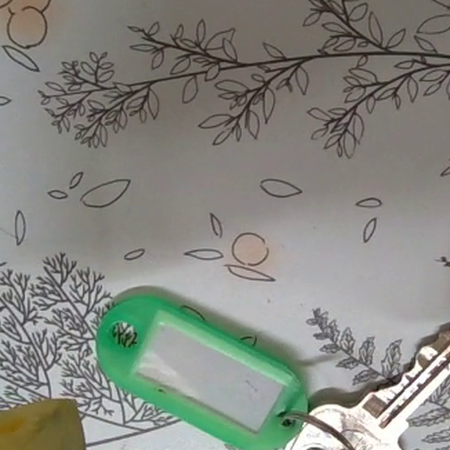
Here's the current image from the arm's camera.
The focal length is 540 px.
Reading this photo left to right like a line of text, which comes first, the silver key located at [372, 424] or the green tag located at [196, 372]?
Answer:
The green tag
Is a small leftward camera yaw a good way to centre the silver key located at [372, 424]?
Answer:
No
